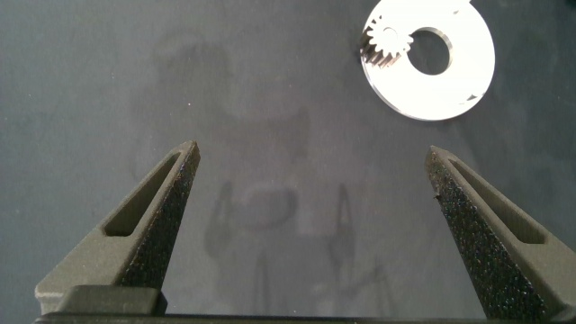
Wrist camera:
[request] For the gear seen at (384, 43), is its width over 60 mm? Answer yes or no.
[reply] no
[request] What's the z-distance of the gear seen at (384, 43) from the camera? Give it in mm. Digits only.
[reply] 257
